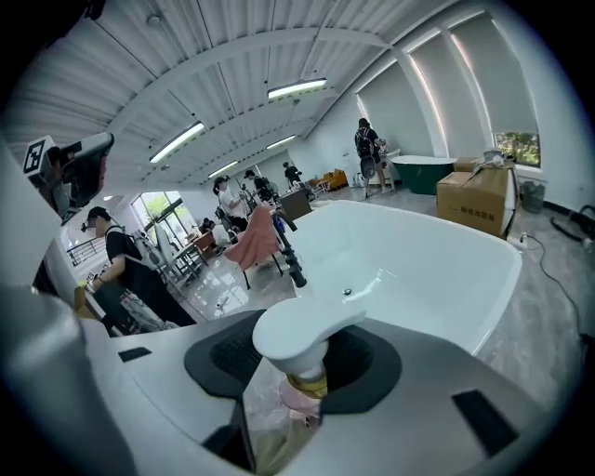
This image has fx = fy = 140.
For this image, determine the depth of point [316, 251]. Round it.

1.6m.

Need depth of point [217, 130] from the camera. Round it.

2.5m.

Quick one: depth of point [370, 278]? Round it.

1.1m.

what depth is point [419, 238] at
Round it.

0.6m.

Guess how far point [188, 223] is from the lens. Round it.

4.8m.

